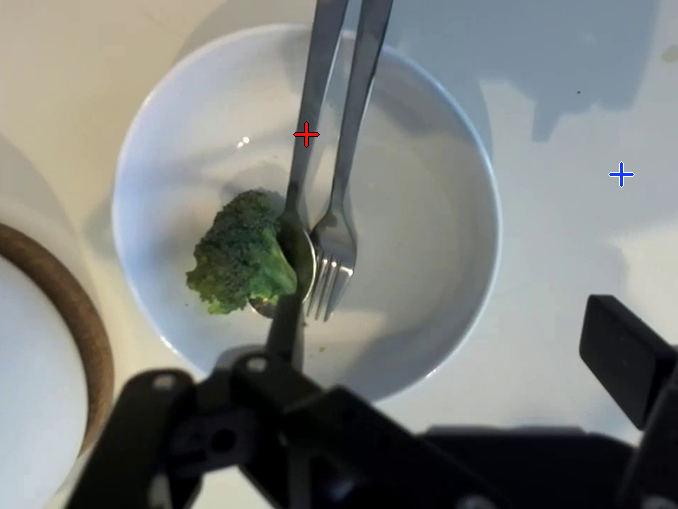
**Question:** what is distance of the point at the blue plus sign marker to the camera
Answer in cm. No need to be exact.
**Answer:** 26 centimeters

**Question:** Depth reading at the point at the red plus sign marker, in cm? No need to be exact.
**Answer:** 24 centimeters

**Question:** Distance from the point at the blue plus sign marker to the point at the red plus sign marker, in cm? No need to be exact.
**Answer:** 16 centimeters

